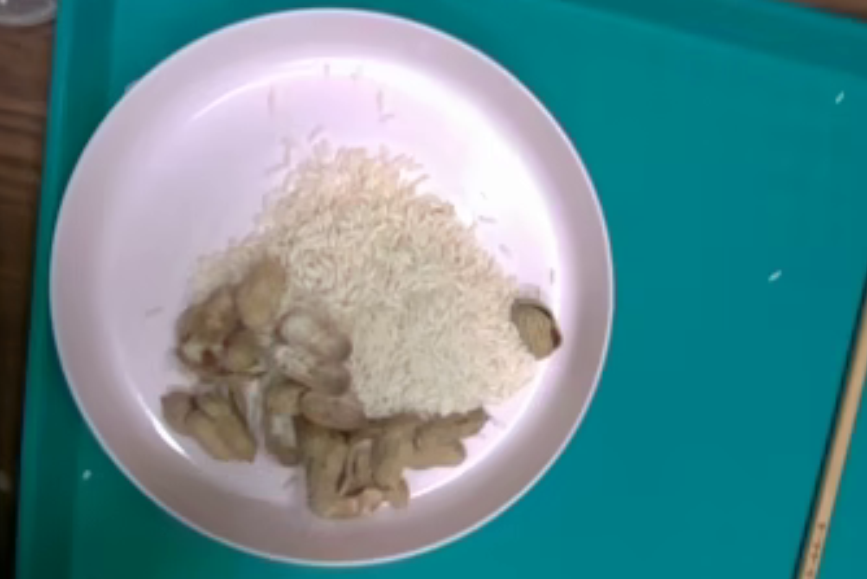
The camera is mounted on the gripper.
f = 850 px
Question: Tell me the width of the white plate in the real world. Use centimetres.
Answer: 18.6

